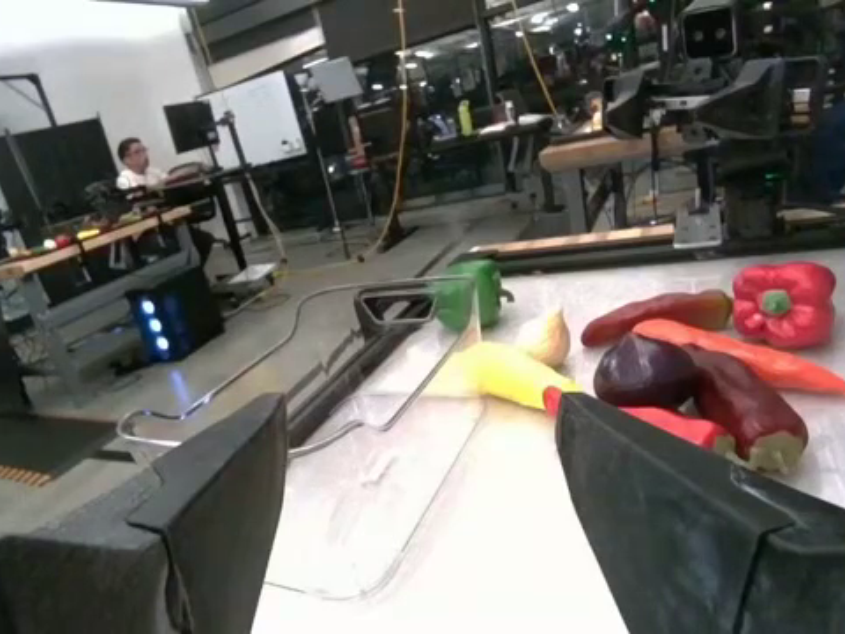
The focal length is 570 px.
A vertical line starts at the photo's centre and slides sideways. To cross the pepper at (784, 291) before reaching a side edge, which way should it slide, right or left?
A: right B: left
-> A
If the orange-red carrot at (780, 367) were slid left in the camera's view with the gripper held still, would the two get closer?
A: yes B: no
-> A
Which way should the pepper at (784, 291) slide to reach the farther side edge of the photo, right or left?
A: right B: left
-> B
Which vertical edge of the frame is not the closest one to the orange-red carrot at (780, 367), left or right?
A: left B: right
-> A
